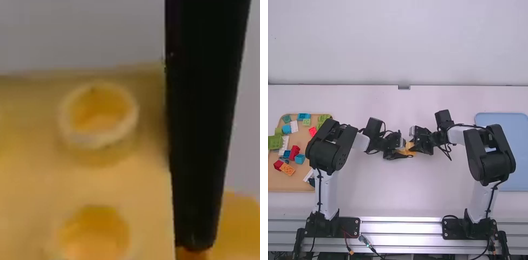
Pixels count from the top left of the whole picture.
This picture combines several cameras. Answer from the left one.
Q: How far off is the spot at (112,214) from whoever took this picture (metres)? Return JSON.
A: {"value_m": 0.060}
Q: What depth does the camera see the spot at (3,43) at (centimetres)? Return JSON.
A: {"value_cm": 16.9}
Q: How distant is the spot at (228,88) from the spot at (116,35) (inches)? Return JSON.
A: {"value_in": 4.4}
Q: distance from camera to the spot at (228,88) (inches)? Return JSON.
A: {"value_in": 2.4}
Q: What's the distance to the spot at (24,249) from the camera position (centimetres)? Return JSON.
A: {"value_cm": 6.0}
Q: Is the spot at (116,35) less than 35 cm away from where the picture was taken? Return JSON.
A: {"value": true}
